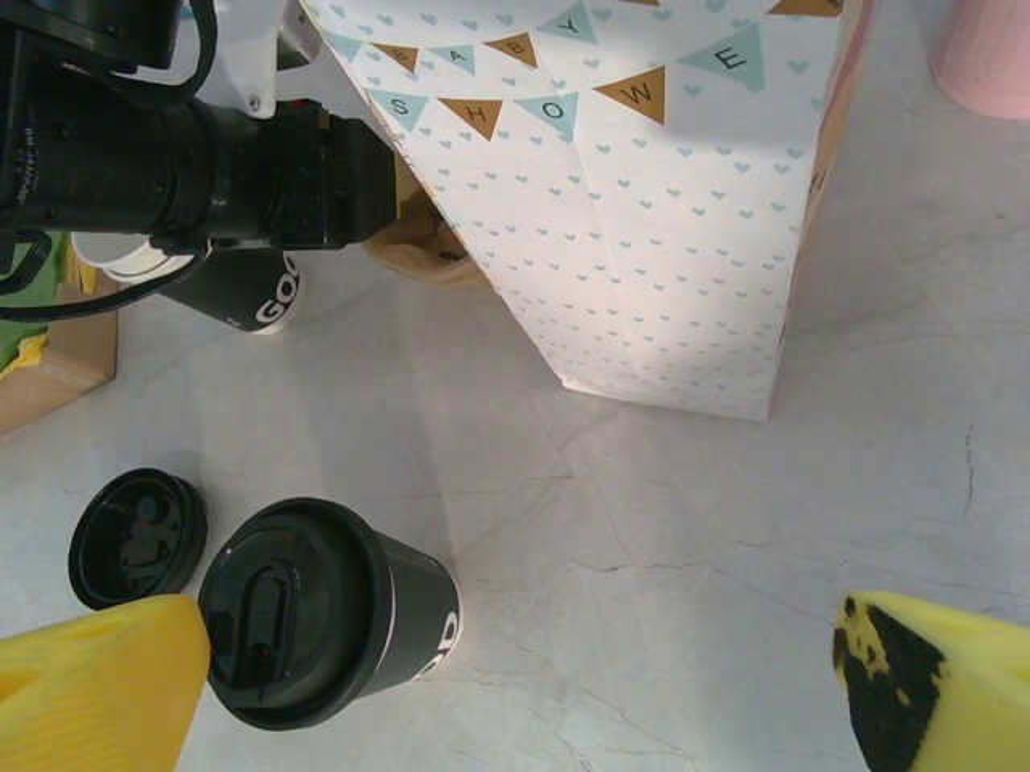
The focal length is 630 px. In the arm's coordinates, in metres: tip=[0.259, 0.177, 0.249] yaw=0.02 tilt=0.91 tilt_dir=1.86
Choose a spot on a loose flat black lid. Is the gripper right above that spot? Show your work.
Loose flat black lid: at (137, 536)
Spot straight below the gripper: (678, 650)
Error right in the image ≈ -0.342 m
Error up in the image ≈ 0.073 m
Image right, in the arm's axes = (cos(yaw), sin(yaw)) = (cos(0.02), sin(0.02)) = (1.000, 0.020)
Image up, in the arm's axes = (-sin(yaw), cos(yaw)) = (-0.020, 1.000)
Move = error right × image right + error up × image up = -0.342 × (1.000, 0.020) + 0.073 × (-0.020, 1.000) = (-0.343, 0.066) m
Goal = tip + move = (0.259, 0.177) + (-0.343, 0.066) = (-0.084, 0.243) m
Distance to move = √((-0.343)² + 0.066²) = 0.349 m
Lined up (within 0.02 m)? 0.349 ≥ 0.02, so no
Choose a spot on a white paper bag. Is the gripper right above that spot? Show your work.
White paper bag: at (644, 211)
Spot straight below the gripper: (678, 650)
Error right in the image ≈ 0.021 m, after correcting for the viewing angle (in raw pixels, the point is left of the landing spot)
Error up in the image ≈ 0.112 m
Image right, in the arm's axes = (cos(yaw), sin(yaw)) = (cos(0.02), sin(0.02)) = (1.000, 0.020)
Image up, in the arm's axes = (-sin(yaw), cos(yaw)) = (-0.020, 1.000)
Move = error right × image right + error up × image up = 0.021 × (1.000, 0.020) + 0.112 × (-0.020, 1.000) = (0.019, 0.112) m
Goal = tip + move = (0.259, 0.177) + (0.019, 0.112) = (0.278, 0.289) m
Distance to move = √(0.019² + 0.112²) = 0.114 m
Lined up (within 0.02 m)? 0.114 ≥ 0.02, so no
